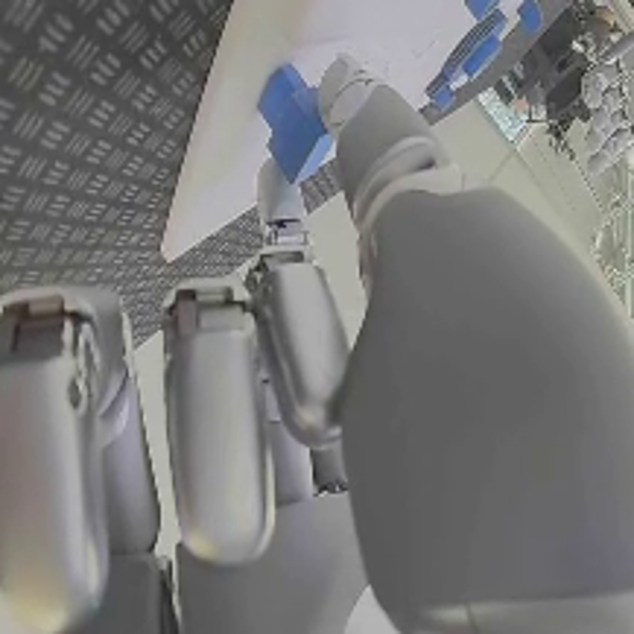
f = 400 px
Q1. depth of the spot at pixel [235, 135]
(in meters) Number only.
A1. 0.118

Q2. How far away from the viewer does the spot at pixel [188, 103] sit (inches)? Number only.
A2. 3.7

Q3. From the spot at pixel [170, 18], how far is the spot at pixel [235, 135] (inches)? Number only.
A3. 2.0

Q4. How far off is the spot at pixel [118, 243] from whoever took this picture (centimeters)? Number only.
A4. 12.3

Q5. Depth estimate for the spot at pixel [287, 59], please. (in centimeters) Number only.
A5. 10.1

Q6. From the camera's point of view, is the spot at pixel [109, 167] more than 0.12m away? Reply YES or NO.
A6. NO

